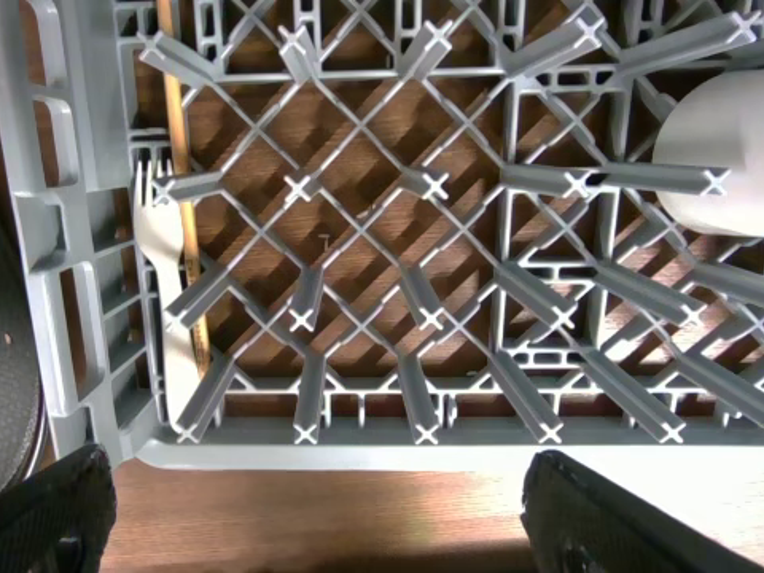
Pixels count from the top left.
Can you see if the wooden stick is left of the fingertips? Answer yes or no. yes
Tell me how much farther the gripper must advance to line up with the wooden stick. 205 millimetres
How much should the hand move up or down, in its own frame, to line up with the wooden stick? up 49 millimetres
